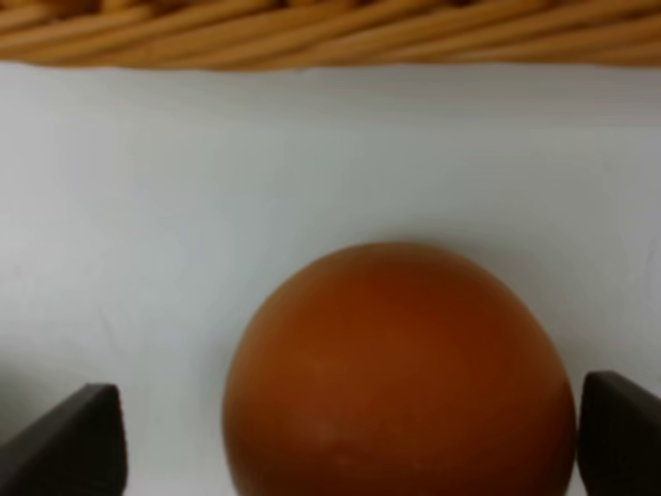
Depth reading at pixel (212,292)?
16.3 cm, roughly.
From the camera, how far is pixel (195,109)?
It's about 16.9 cm away.
Please report the distance between the lens and pixel (89,173).
It's about 17.0 cm away.
